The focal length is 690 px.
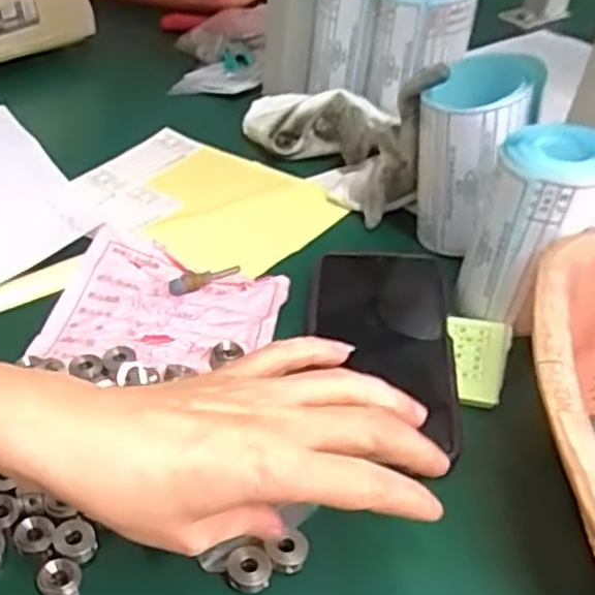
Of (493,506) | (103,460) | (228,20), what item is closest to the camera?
(103,460)

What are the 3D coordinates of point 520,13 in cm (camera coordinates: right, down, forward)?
(20.9, -27.1, 83.6)

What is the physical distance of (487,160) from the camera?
1.482 feet

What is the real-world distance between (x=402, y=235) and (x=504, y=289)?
4.52 inches

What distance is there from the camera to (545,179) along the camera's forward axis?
388 mm

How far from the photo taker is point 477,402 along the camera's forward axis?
1.286ft

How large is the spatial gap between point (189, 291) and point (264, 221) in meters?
0.109

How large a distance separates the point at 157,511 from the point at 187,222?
0.336m

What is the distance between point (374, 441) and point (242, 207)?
1.039ft

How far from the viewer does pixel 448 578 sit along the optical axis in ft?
1.005

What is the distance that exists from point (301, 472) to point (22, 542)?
150mm

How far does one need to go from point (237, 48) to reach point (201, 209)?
26.4cm

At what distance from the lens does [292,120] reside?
1.917 feet

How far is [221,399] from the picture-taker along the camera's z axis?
24.4 centimetres

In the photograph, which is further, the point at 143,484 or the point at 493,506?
the point at 493,506

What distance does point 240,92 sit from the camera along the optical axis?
684mm

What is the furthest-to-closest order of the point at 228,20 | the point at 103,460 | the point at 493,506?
the point at 228,20, the point at 493,506, the point at 103,460

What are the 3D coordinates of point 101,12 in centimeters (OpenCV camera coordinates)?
(-23.7, -32.0, 85.1)

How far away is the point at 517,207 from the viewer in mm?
398

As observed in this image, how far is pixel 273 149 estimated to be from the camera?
1.956ft

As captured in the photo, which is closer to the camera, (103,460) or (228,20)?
(103,460)

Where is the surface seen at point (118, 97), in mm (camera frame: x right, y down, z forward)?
(-197, -204, 761)
